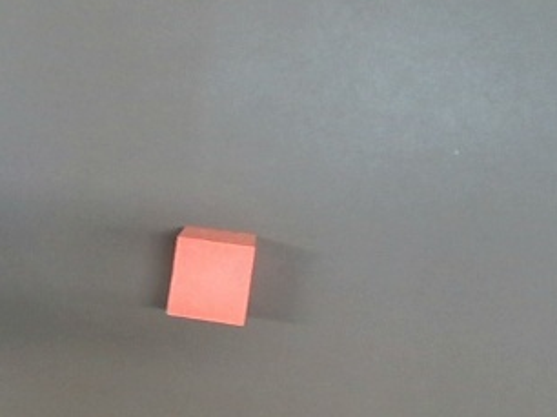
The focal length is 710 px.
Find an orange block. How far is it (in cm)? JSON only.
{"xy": [212, 259], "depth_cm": 52.9}
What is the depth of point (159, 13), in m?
0.558
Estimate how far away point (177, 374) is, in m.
0.606
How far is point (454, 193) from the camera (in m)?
0.578
